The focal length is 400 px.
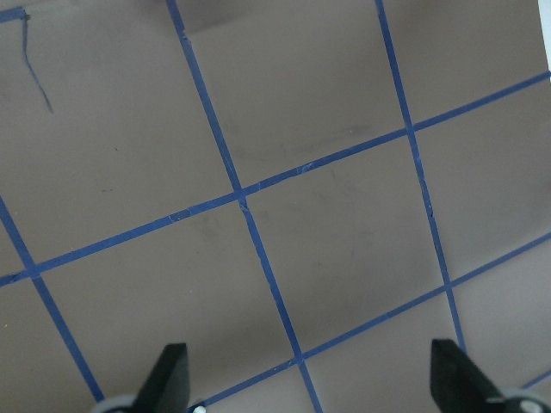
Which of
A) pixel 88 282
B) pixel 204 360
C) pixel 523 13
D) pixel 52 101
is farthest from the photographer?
pixel 523 13

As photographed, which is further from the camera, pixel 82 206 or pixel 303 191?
pixel 303 191

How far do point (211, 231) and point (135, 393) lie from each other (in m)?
0.22

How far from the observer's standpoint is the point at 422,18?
19.84 inches

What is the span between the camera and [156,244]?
45.9cm

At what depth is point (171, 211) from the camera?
45.8cm

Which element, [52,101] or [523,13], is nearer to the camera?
[52,101]

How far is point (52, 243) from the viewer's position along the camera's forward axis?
1.409 ft

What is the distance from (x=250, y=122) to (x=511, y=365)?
1.867 feet

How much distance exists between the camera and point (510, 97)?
21.99 inches

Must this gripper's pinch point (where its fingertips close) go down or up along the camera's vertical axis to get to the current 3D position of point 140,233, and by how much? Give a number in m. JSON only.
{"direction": "up", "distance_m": 0.026}

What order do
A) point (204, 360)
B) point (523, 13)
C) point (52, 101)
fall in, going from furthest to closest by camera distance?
point (523, 13), point (204, 360), point (52, 101)

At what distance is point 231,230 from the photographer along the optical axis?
480mm

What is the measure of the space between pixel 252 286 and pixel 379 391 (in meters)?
0.26

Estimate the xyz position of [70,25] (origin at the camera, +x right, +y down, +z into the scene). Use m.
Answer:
(-0.213, -0.181, 0.402)

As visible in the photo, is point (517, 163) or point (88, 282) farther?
point (517, 163)

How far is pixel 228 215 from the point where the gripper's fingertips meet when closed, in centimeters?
32.8

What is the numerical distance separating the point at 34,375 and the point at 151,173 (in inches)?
10.37

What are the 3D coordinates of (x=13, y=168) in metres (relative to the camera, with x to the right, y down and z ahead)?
(-0.275, -0.037, 0.408)

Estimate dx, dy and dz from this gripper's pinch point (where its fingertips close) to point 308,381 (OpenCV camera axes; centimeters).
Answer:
(2.8, 18.2, 38.2)

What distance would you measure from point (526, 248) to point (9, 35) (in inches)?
28.40

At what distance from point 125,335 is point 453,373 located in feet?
1.40

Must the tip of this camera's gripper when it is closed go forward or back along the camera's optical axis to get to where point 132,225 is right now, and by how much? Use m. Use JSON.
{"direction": "forward", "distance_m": 0.289}

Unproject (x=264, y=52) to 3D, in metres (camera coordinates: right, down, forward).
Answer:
(-0.018, -0.175, 0.458)

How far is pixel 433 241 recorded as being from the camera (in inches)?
22.09

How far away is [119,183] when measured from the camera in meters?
0.44

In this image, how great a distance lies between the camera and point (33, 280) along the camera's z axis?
430 mm
